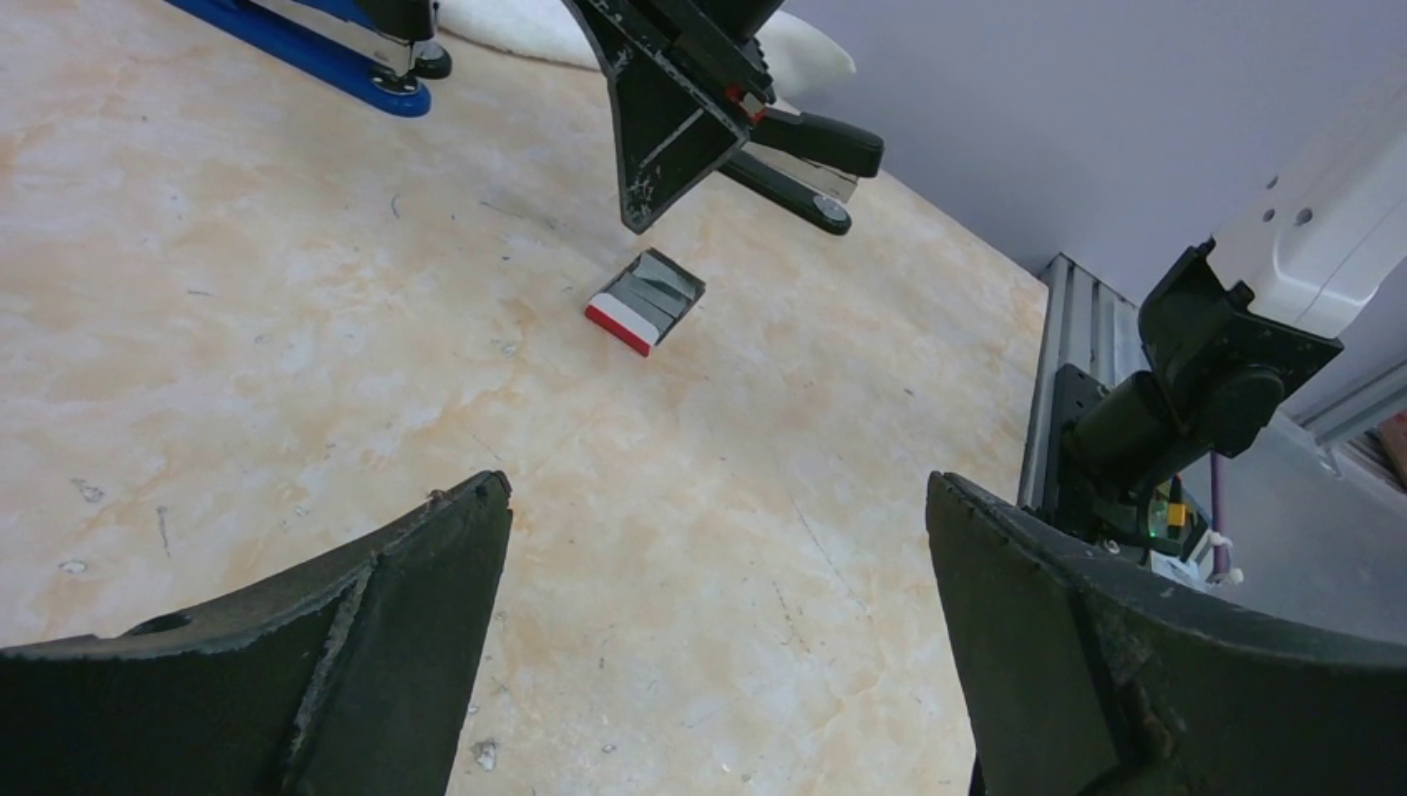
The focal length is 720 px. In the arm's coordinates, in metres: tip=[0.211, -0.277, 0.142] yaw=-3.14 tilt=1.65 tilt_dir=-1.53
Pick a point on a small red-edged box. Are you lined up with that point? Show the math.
Small red-edged box: at (647, 299)
Spot straight below the gripper: (566, 720)
Offset right in the picture ~ 0.007 m
Offset up in the picture ~ 0.212 m
Picture right, in the arm's axes = (cos(yaw), sin(yaw)) = (cos(-3.14), sin(-3.14)) = (-1.000, -0.002)
Picture up, in the arm's axes = (-sin(yaw), cos(yaw)) = (0.002, -1.000)
Move = offset right * picture right + offset up * picture up = 0.007 * (-1.000, -0.002) + 0.212 * (0.002, -1.000) = (-0.007, -0.212) m
New position = tip + move = (0.211, -0.277) + (-0.007, -0.212) = (0.204, -0.489) m
Length of the move = sqrt((-0.007)**2 + (-0.212)**2) = 0.212 m
Lined up (within 0.02 m)? 0.212 >= 0.02, so no
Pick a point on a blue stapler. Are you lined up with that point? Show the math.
Blue stapler: at (359, 42)
Spot straight below the gripper: (566, 720)
Offset right in the picture ~ -0.174 m
Offset up in the picture ~ 0.312 m
Picture right, in the arm's axes = (cos(yaw), sin(yaw)) = (cos(-3.14), sin(-3.14)) = (-1.000, -0.002)
Picture up, in the arm's axes = (-sin(yaw), cos(yaw)) = (0.002, -1.000)
Move = offset right * picture right + offset up * picture up = -0.174 * (-1.000, -0.002) + 0.312 * (0.002, -1.000) = (0.175, -0.312) m
New position = tip + move = (0.211, -0.277) + (0.175, -0.312) = (0.386, -0.589) m
Length of the move = sqrt(0.175**2 + (-0.312)**2) = 0.358 m
Lined up (within 0.02 m)? 0.358 >= 0.02, so no
